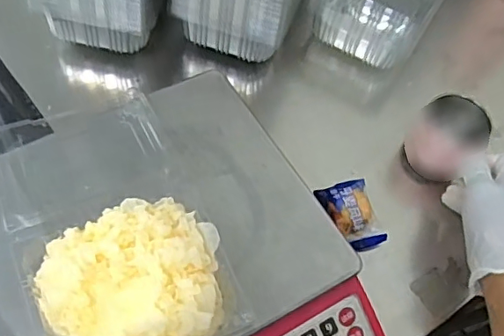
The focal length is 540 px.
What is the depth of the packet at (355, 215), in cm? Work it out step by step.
Endpoints: (338, 183), (367, 251)
Actual span ~ 7.5 cm
Span in pixels = sqrt((367 - 338)**2 + (251 - 183)**2) = 74 px
Distance from the camera = focal length * actual span / span in pixels = 540 * 7.5 / 74 = 54.7 cm
